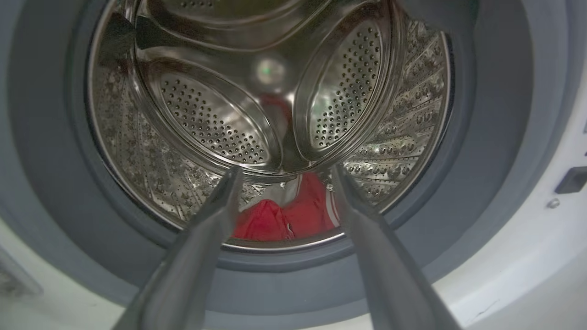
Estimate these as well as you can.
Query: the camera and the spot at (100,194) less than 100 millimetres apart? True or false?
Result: False
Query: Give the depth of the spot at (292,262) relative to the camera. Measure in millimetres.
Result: ~275 millimetres
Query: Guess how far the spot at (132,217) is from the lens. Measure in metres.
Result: ~0.208 metres
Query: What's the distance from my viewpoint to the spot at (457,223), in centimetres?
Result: ~18.6 centimetres
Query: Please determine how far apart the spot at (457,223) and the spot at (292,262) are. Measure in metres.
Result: ~0.179 metres
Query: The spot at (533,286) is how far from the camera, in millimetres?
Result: ~194 millimetres
